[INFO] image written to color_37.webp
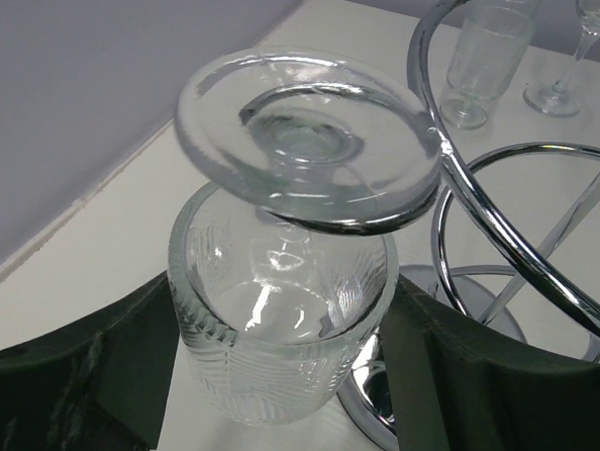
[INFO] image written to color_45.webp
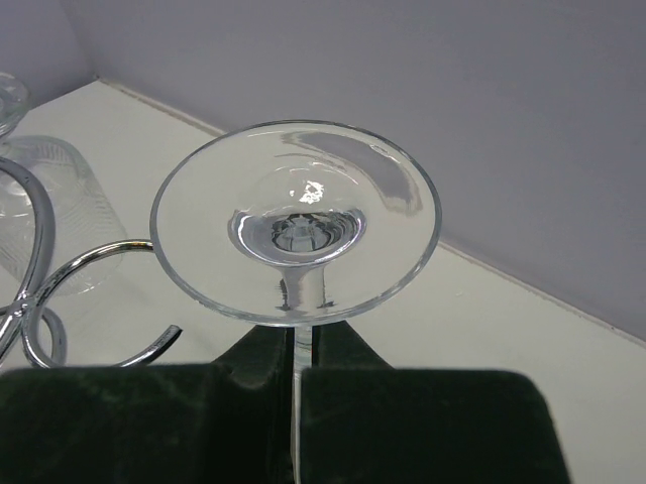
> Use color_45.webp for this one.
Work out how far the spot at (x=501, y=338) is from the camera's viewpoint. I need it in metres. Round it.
The depth is 0.36 m.
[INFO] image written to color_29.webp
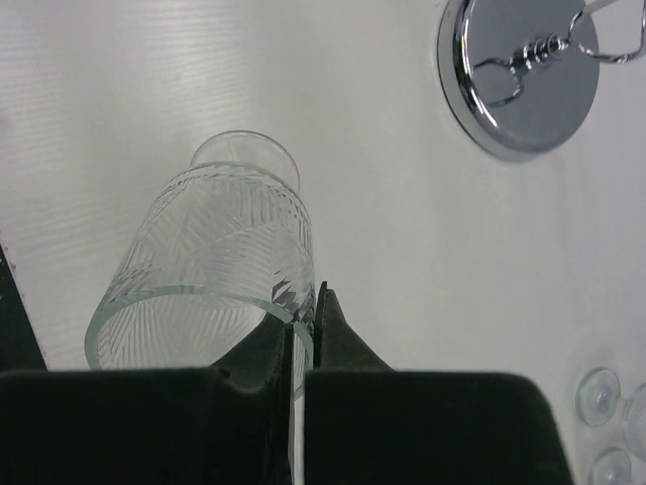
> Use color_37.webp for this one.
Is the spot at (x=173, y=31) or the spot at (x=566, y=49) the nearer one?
The spot at (x=173, y=31) is closest.
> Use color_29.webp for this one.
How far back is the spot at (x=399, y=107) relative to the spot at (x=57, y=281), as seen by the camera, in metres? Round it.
Roughly 0.07 m farther from the camera.
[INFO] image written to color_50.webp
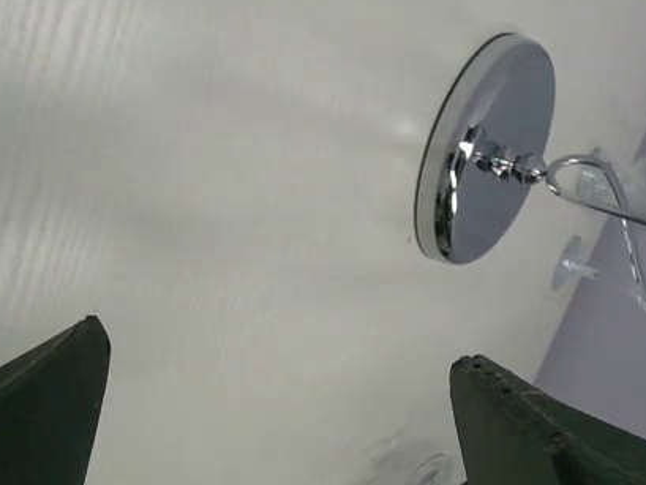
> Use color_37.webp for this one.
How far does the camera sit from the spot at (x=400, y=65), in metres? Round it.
Approximately 0.55 m.
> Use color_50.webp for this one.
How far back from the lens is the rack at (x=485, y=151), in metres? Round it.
I'd say 0.37 m.
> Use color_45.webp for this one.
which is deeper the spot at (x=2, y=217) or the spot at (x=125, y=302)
I think the spot at (x=125, y=302).
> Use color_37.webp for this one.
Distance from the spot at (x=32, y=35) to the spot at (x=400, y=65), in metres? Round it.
It's about 0.43 m.
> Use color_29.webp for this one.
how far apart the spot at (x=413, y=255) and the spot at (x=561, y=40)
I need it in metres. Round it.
Roughly 0.18 m.
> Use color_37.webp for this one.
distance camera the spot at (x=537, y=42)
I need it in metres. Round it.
0.61 m.
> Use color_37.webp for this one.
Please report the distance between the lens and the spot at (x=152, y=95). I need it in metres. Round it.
About 0.43 m from the camera.
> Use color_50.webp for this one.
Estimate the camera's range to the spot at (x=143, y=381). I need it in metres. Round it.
I'd say 0.23 m.
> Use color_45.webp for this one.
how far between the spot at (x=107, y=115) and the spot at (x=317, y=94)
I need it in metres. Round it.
Close to 0.38 m.
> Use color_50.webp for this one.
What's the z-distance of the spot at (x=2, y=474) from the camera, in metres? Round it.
It's roughly 0.09 m from the lens.
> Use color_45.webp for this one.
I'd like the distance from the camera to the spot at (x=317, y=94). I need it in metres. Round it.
Its depth is about 0.42 m.
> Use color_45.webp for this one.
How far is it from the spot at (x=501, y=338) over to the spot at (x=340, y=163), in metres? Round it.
0.30 m or so.
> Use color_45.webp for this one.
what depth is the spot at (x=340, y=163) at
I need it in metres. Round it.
0.12 m.
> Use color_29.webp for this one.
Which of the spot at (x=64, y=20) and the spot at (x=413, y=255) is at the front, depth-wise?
The spot at (x=64, y=20).
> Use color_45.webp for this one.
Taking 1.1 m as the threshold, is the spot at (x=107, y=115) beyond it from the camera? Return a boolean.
false
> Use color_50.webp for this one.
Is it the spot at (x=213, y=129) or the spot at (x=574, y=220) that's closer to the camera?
the spot at (x=213, y=129)
